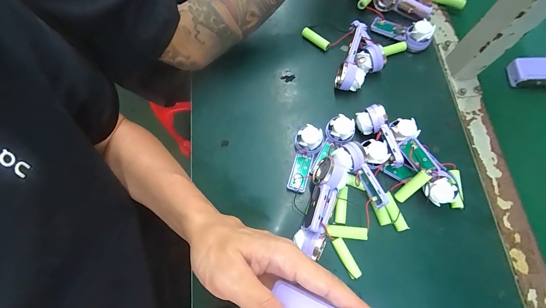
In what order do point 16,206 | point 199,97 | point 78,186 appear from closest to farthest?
point 16,206
point 78,186
point 199,97

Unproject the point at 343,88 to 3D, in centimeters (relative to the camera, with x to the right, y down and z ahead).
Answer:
(10.9, -10.0, 39.5)

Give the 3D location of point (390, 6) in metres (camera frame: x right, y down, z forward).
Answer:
(0.202, -0.252, 0.439)

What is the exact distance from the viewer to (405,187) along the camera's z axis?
33.6cm

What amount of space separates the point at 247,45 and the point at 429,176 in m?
0.363

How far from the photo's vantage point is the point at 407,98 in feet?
1.296

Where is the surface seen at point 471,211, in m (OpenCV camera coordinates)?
(0.263, 0.076, 0.340)

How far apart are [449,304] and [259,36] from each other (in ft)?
1.607

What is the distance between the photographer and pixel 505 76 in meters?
0.420

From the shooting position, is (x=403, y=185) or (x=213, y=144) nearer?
(x=403, y=185)

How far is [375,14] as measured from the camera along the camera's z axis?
44.3 cm

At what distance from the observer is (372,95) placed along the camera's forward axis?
40.7 cm

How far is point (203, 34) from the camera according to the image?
1.175ft

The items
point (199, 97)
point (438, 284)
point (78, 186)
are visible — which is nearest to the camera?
point (78, 186)

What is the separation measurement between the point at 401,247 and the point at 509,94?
0.349 metres

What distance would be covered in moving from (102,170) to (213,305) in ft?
0.680

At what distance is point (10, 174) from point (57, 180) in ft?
0.125

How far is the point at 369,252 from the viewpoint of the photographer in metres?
0.340

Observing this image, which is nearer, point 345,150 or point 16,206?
point 16,206

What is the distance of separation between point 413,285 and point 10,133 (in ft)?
1.435

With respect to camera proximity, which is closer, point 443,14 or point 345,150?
point 345,150

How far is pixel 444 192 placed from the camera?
31.1cm

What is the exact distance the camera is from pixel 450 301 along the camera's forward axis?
0.311 meters
